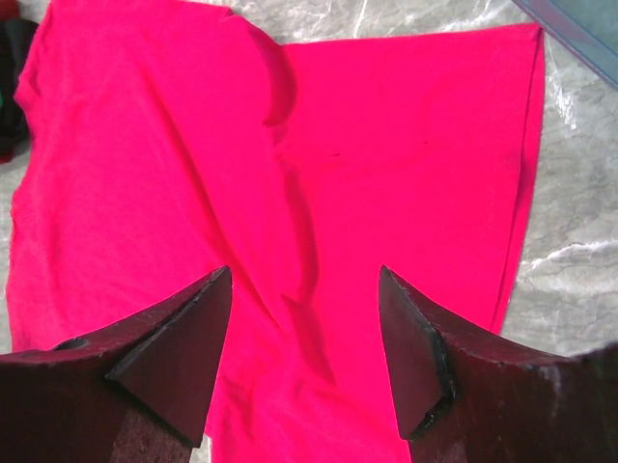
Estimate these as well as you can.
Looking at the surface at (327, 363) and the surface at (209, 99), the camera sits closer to the surface at (327, 363).
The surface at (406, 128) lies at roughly 11.6 in from the camera.
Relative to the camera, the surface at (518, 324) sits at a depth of 10.3 in.
